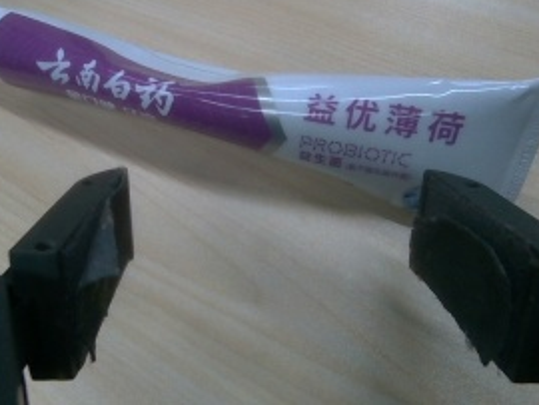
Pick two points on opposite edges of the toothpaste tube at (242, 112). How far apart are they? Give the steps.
Real size ≈ 17.0 cm
Opposite edges: (6, 82), (535, 150)
Apparent size = √((535 − 6)² + (150 − 82)²) = 533 px
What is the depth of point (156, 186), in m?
0.149
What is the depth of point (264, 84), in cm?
12.0
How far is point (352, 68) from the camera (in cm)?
15.8
